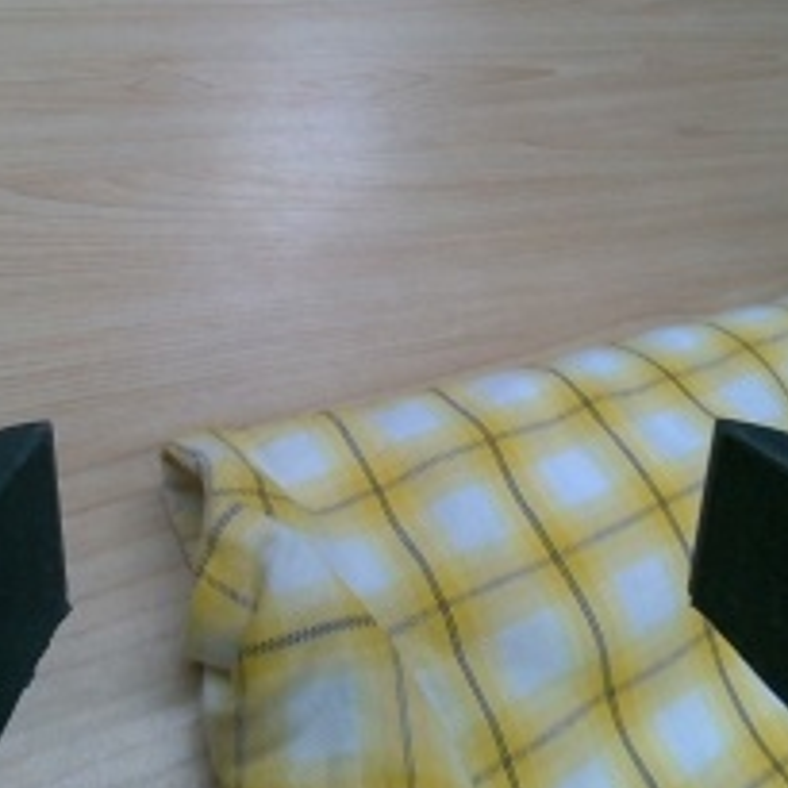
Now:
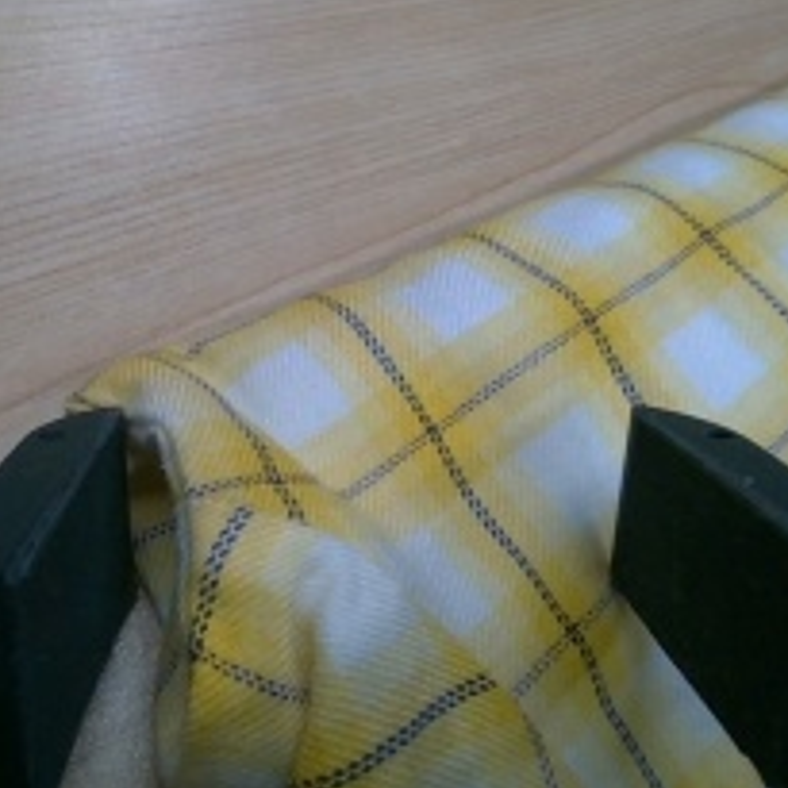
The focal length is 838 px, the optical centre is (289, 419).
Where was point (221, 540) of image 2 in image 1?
[222, 518]
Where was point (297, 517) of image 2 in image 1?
[270, 513]
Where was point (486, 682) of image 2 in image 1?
[369, 620]
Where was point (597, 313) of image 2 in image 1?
[497, 438]
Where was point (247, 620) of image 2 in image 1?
[230, 561]
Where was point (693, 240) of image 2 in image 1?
[577, 405]
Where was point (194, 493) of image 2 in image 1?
[213, 493]
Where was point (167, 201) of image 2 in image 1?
[249, 351]
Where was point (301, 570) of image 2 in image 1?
[265, 540]
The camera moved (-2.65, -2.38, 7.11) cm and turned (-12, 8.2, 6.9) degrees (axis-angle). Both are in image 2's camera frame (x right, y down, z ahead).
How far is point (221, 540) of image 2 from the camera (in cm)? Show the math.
Same point in image 1: (222, 518)
Lens distortion: small
Corrected for the turn = (222, 518) rotated by (12, -8.2, -6.9) degrees = (101, 357)
Parallax in y = 357 − 540 = -183 px
Pixels from centre = 357 − 419 = -62 px
Depth = (focal length × move down − pixels from centre × move ahead) / parallax = (838 × (-2.38) − (-62) × 7.11) / (-183) = (-1994.44 − (-440.82)) / (-183) = -1553.62 / (-183) = 8.5 cm
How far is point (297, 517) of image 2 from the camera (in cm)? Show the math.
Same point in image 1: (270, 513)
Lens distortion: small
Corrected for the turn = (270, 513) rotated by (12, -8.2, -6.9) degrees = (150, 346)
Parallax in y = 346 − 517 = -171 px
Pixels from centre = 346 − 419 = -73 px
Depth = (focal length × move down − pixels from centre × move ahead) / parallax = (838 × (-2.38) − (-73) × 7.11) / (-171) = (-1994.44 − (-519.03)) / (-171) = -1475.41 / (-171) = 8.6 cm
